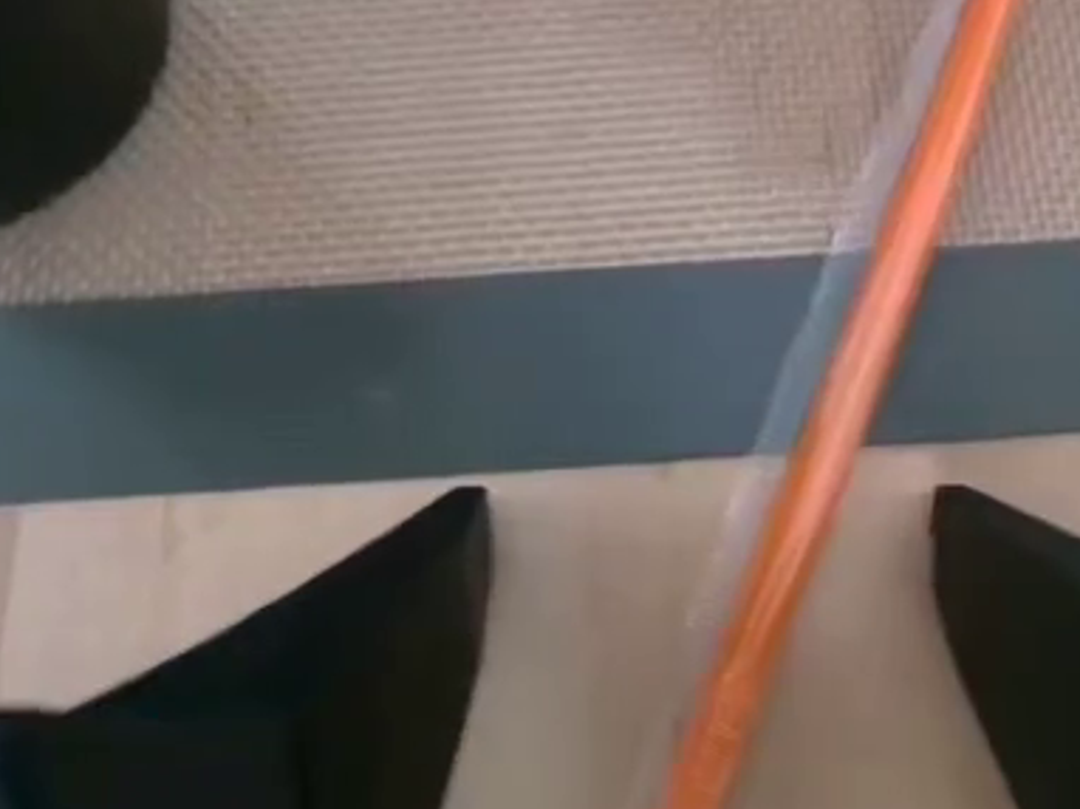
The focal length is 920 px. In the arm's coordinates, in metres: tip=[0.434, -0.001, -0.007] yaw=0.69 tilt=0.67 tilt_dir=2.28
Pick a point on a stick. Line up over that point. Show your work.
Stick: pixel (838, 437)
Spot straight below the gripper: (719, 538)
Offset right in the image ≈ 0.013 m
Offset up in the image ≈ 0.010 m
Image right, in the arm's axes = (cos(yaw), sin(yaw)) = (cos(0.69), sin(0.69)) = (0.771, 0.637)
Image up, in the arm's axes = (-sin(yaw), cos(yaw)) = (-0.637, 0.771)
Move = offset right × image right + offset up × image up = 0.013 × (0.771, 0.637) + 0.010 × (-0.637, 0.771) = (0.004, 0.016) m
New position = tip + move = (0.434, -0.001) + (0.004, 0.016) = (0.438, 0.015) m
Distance to move = √(0.004² + 0.016²) = 0.016 m
Lined up before moving (within 0.02 m)? 0.016 < 0.02, so yes
